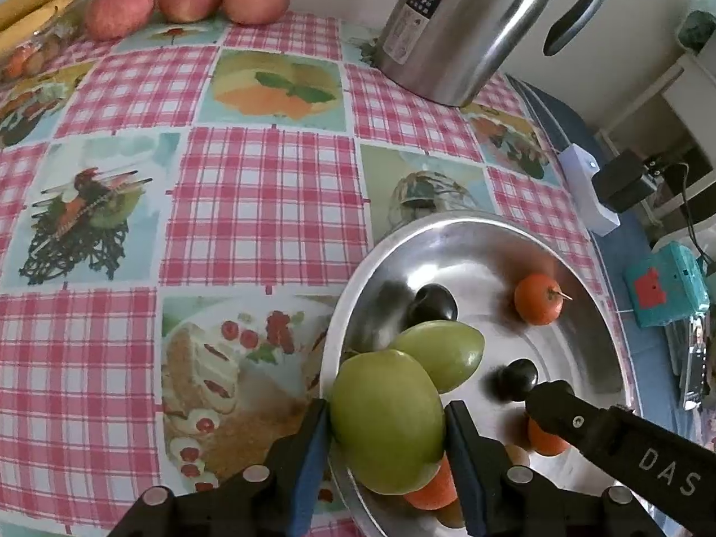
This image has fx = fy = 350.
### Which side should I shove the steel bowl near 476,254 from, right or left, so it slides out of the frame across the closer side edge?
A: right
B: left
B

### Is it true that the part of the steel bowl near 476,254 is anywhere but the left half of the image?
A: yes
B: no
A

